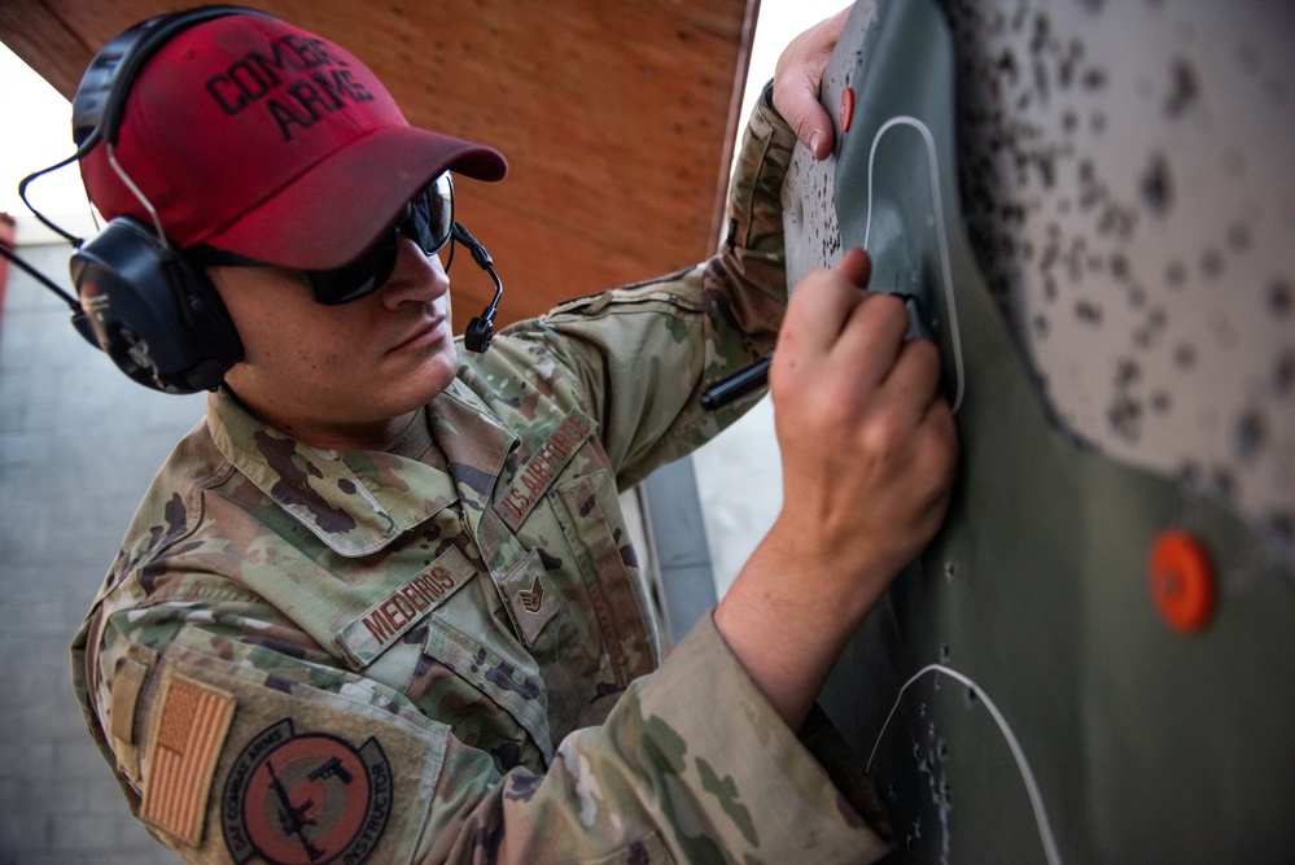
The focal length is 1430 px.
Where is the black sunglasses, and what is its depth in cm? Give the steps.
Location: (376, 257)
Edges: (197, 265), (451, 223)
Size in pixels = √((451 − 197)² + (265 − 223)²) = 257 px
True size ≈ 15.3 cm
Distance = focal length × true size ÷ size in pixels = 1430 × 15.3 ÷ 257 = 85.1 cm
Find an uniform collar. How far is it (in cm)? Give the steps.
Location: (364, 479)
Edges: (222, 453), (497, 473)
Size in pixels = √((497 − 222)² + (473 − 453)²) = 276 px
True size ≈ 17.4 cm
Distance = focal length × true size ÷ size in pixels = 1430 × 17.4 ÷ 276 = 90.2 cm
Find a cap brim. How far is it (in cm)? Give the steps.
Location: (351, 199)
Edges: (204, 243), (481, 144)
Size in pixels = √((481 − 204)² + (243 − 144)²) = 294 px
True size ≈ 17.1 cm
Distance = focal length × true size ÷ size in pixels = 1430 × 17.1 ÷ 294 = 83.2 cm
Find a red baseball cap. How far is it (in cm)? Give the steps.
Location: (271, 147)
Edges: (92, 147), (504, 170)
Size in pixels = √((504 − 92)² + (170 − 147)²) = 413 px
True size ≈ 24.0 cm
Distance = focal length × true size ÷ size in pixels = 1430 × 24.0 ÷ 413 = 83.1 cm
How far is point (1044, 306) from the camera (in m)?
0.57
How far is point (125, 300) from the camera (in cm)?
79.1
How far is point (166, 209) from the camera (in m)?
0.83
